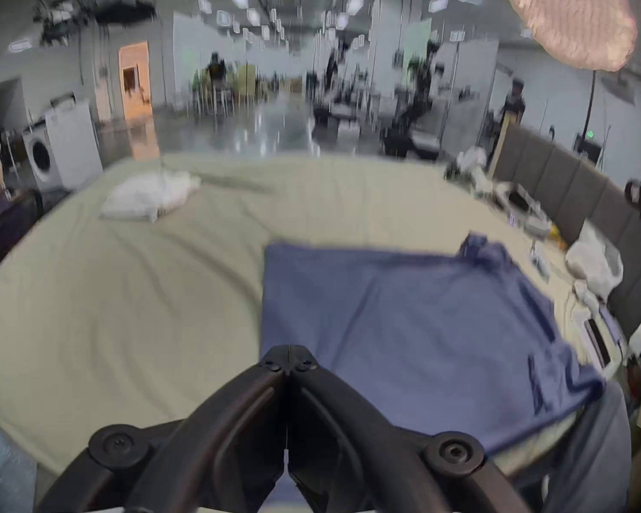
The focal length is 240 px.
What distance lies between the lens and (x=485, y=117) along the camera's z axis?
6.803 feet

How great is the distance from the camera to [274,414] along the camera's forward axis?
83 millimetres

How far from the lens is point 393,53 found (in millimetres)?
4037

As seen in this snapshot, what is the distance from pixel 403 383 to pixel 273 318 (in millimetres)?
208

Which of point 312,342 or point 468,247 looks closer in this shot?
point 312,342

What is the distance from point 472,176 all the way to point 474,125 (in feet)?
7.298

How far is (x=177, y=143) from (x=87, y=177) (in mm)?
1439

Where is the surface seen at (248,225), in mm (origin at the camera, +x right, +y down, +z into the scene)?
(-158, -69, 518)

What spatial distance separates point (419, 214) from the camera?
64.8 cm

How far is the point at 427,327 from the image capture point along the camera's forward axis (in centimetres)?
36.8

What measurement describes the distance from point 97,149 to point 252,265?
2590 mm

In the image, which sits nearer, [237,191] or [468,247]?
[468,247]

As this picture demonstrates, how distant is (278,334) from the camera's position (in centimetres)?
33.1

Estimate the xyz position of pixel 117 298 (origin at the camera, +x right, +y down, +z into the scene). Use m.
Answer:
(-0.346, 0.079, 0.317)

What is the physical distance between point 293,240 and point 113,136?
5.378 metres

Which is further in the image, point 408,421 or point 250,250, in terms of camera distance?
point 250,250

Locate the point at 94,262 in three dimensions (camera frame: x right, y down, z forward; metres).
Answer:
(-0.472, 0.020, 0.363)

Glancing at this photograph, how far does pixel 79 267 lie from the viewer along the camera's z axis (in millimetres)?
344

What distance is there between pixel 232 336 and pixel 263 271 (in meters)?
0.137

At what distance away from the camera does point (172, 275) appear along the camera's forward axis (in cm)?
37.9

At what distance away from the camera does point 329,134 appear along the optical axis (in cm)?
318.4

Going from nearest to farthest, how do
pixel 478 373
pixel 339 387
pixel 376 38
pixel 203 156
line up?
pixel 339 387 → pixel 478 373 → pixel 203 156 → pixel 376 38

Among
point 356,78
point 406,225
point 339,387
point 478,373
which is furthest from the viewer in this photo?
point 356,78
